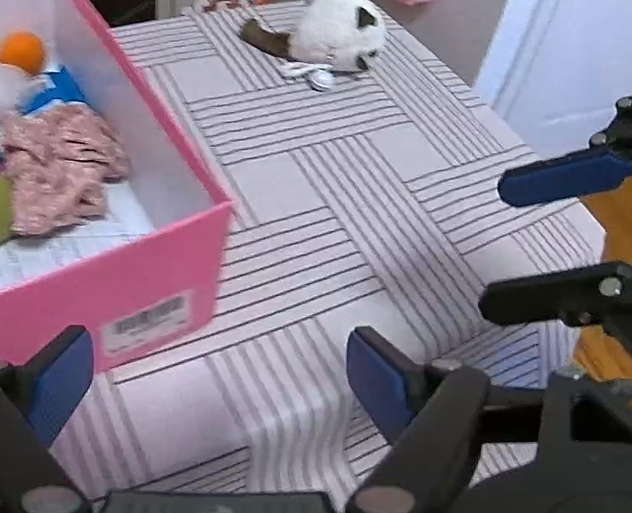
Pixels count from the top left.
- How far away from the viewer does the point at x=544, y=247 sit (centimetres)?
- The camera is 43.4 centimetres from the point at x=544, y=247.
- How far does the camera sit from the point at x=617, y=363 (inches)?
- Looks like 47.7 inches.
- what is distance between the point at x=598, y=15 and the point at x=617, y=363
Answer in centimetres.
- It comes to 78.1 centimetres.
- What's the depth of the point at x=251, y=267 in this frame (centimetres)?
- Estimated at 36.3 centimetres.
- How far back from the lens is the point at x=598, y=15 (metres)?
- Close to 1.045 metres.
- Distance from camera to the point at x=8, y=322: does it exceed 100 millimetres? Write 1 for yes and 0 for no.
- 1
